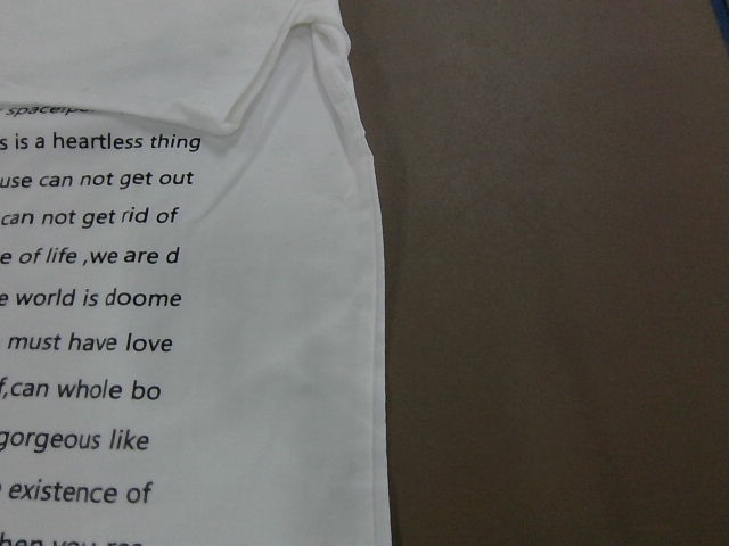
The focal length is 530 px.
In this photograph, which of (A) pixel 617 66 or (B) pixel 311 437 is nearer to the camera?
(B) pixel 311 437

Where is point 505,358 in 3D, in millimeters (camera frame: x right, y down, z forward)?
(63, 40, 240)

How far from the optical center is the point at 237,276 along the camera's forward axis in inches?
10.26

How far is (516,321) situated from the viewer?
0.804 feet

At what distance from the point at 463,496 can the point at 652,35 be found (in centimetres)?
26.5

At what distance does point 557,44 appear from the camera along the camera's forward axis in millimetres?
294

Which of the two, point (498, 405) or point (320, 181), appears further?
point (320, 181)

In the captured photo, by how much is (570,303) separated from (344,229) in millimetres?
113

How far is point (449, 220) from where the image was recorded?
0.264 meters

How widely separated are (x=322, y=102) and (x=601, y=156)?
150 mm

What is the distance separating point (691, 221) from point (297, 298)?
0.639 feet

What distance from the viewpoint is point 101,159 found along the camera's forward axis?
0.286 metres

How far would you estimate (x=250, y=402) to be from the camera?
240 mm

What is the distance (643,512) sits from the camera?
0.709 ft

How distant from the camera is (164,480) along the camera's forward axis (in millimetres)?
230

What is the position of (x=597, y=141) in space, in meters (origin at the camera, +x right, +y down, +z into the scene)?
(0.120, -0.067, 0.273)

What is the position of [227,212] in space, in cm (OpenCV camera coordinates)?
(-7.1, -3.1, 27.2)

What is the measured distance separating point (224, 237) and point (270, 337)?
5.8 cm

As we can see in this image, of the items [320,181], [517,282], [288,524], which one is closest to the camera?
[288,524]

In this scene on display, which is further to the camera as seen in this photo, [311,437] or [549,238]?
[549,238]

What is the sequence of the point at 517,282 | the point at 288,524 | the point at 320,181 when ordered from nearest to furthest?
the point at 288,524 → the point at 517,282 → the point at 320,181

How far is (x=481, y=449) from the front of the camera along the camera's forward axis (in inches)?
8.99

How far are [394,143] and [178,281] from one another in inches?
5.22
